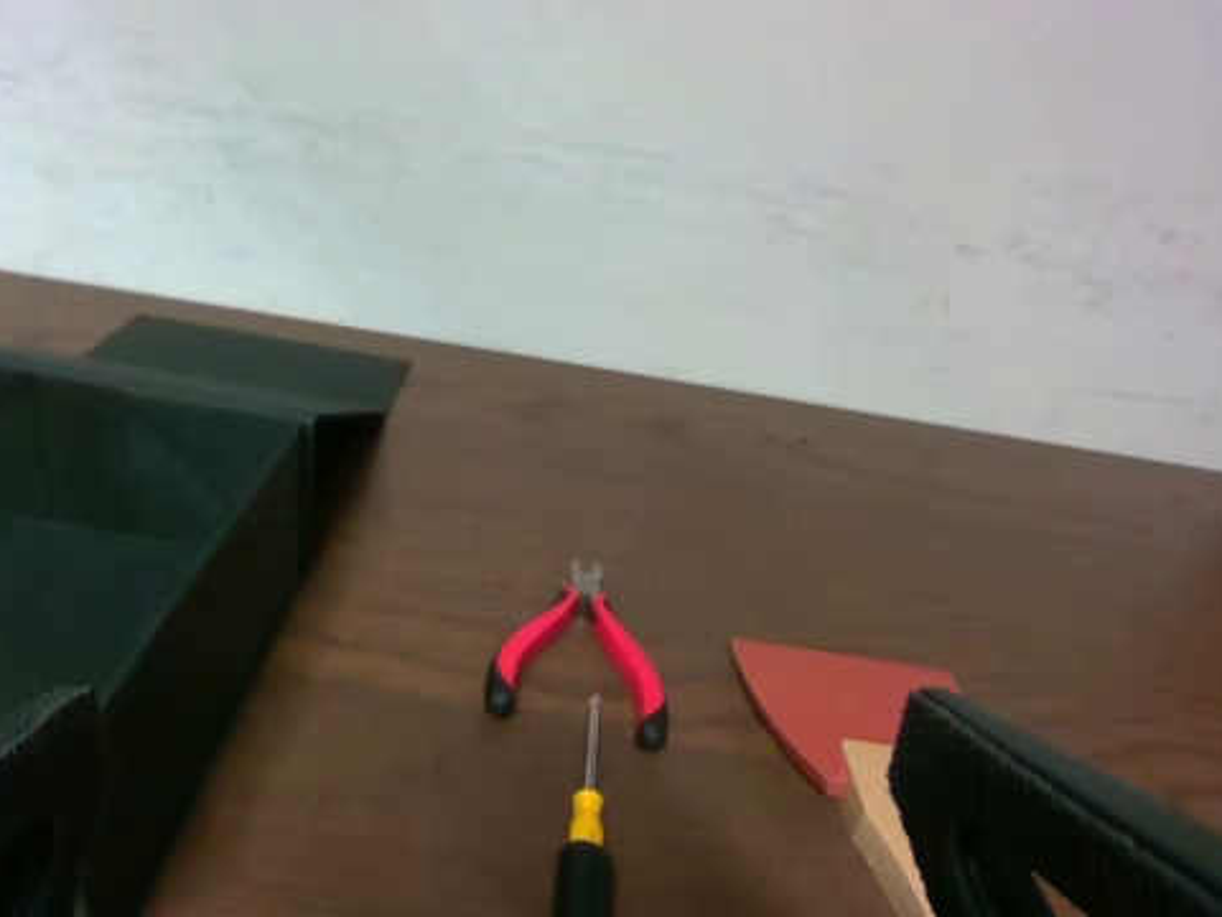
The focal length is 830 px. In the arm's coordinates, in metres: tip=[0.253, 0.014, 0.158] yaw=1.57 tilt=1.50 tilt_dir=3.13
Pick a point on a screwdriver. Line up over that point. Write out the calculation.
Screwdriver: at (594, 869)
Where the gripper would land: below the image
Offset right in the image ≈ 0.047 m
Offset up in the image ≈ 0.093 m
Image right, in the arm's axes = (cos(yaw), sin(yaw)) = (cos(1.57), sin(1.57)) = (0.001, 1.000)
Image up, in the arm's axes = (-sin(yaw), cos(yaw)) = (-1.000, 0.001)
Move = offset right * image right + offset up * image up = 0.047 * (0.001, 1.000) + 0.093 * (-1.000, 0.001) = (-0.093, 0.047) m
Goal = tip + move = (0.253, 0.014) + (-0.093, 0.047) = (0.160, 0.061) m
Length of the move = sqrt((-0.093)^2 + 0.047^2) = 0.104 m
Lined up already (within 0.02 m)? 0.104 >= 0.02, so no
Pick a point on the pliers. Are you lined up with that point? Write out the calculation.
Pliers: at (584, 599)
Where the gripper would land: below the image
Offset right in the image ≈ 0.057 m
Offset up in the image ≈ 0.232 m
Image right, in the arm's axes = (cos(yaw), sin(yaw)) = (cos(1.57), sin(1.57)) = (0.001, 1.000)
Image up, in the arm's axes = (-sin(yaw), cos(yaw)) = (-1.000, 0.001)
Move = offset right * image right + offset up * image up = 0.057 * (0.001, 1.000) + 0.232 * (-1.000, 0.001) = (-0.232, 0.057) m
Goal = tip + move = (0.253, 0.014) + (-0.232, 0.057) = (0.021, 0.071) m
Length of the move = sqrt((-0.232)^2 + 0.057^2) = 0.239 m
Lined up (within 0.02 m)? 0.239 >= 0.02, so no
